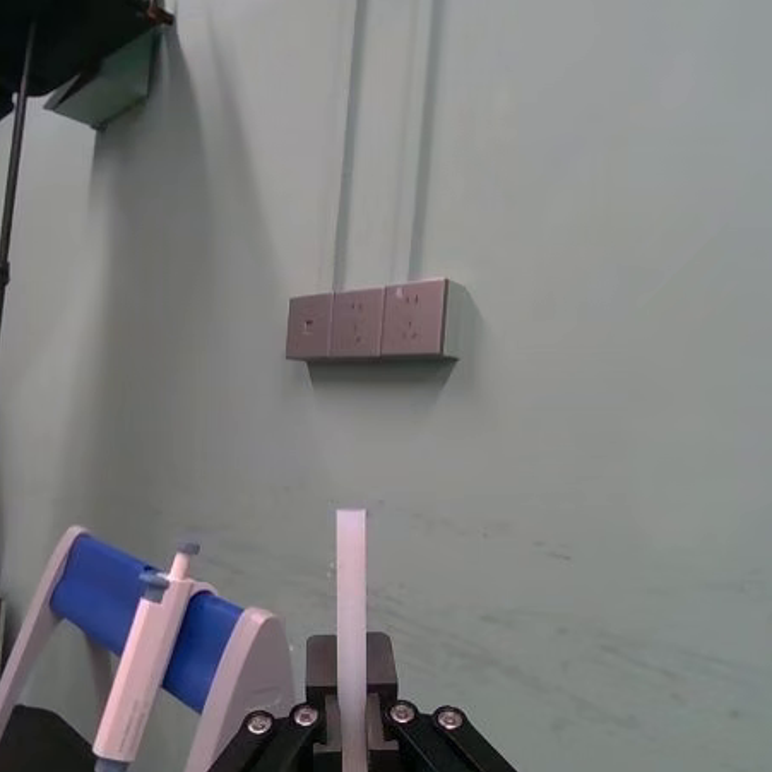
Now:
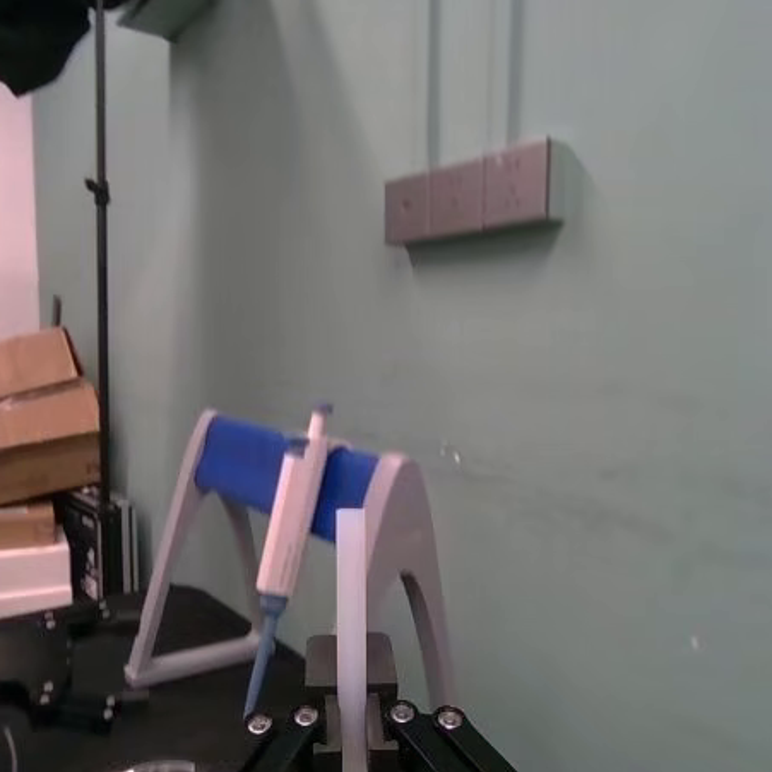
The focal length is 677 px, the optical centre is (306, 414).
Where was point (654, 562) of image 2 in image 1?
[530, 714]
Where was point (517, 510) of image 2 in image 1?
[398, 646]
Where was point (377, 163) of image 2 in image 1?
[284, 279]
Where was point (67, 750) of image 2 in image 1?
out of view
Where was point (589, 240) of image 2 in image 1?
[480, 381]
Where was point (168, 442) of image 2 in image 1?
[48, 533]
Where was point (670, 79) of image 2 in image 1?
[557, 242]
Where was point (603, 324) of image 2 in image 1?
[489, 464]
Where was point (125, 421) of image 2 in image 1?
[7, 504]
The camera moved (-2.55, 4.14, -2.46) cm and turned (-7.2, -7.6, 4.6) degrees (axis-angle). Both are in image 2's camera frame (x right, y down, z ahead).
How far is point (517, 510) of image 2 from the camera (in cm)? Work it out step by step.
Same point in image 1: (398, 646)
Lens distortion: small
Without the rotation = (398, 646) rotated by (7.2, 7.6, -4.6) degrees = (502, 548)
Parallax in y = 548 - 510 = 38 px
Pixels from centre = 548 - 414 = 134 px
Depth = (focal length * move down - pixels from centre * move ahead) / parallax = (677 * 4.14 - 134 * (-2.46)) / 38 = (2802.78 - (-329.64)) / 38 = 3132.42 / 38 = 82.4 cm
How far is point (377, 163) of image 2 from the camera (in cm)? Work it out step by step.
Same point in image 1: (284, 279)
Lens distortion: small
Without the rotation = (284, 279) rotated by (7.2, 7.6, -4.6) degrees = (360, 186)
Parallax in y = 186 - 163 = 23 px
Pixels from centre = 186 - 414 = -228 px
Depth = (focal length * move down - pixels from centre * move ahead) / parallax = (677 * 4.14 - (-228) * (-2.46)) / 23 = (2802.78 - 560.88) / 23 = 2241.9 / 23 = 97.5 cm
